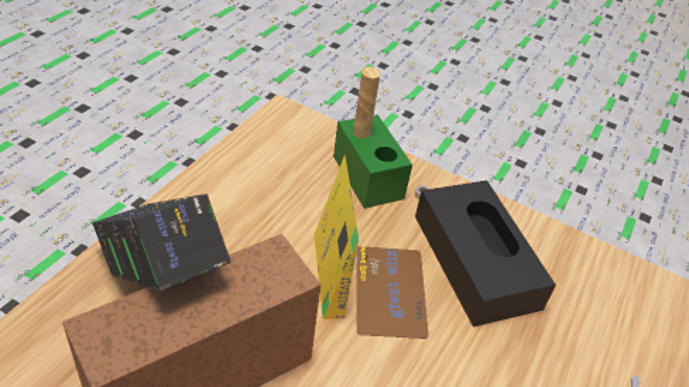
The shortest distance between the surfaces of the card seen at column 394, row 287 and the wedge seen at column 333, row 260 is 0.9 centimeters.
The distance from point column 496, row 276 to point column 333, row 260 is 12.4 centimeters.
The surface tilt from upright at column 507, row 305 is 0°.
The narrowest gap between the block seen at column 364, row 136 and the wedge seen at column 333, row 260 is 4.2 centimeters.
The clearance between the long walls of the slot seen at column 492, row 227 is 2.7 centimeters.
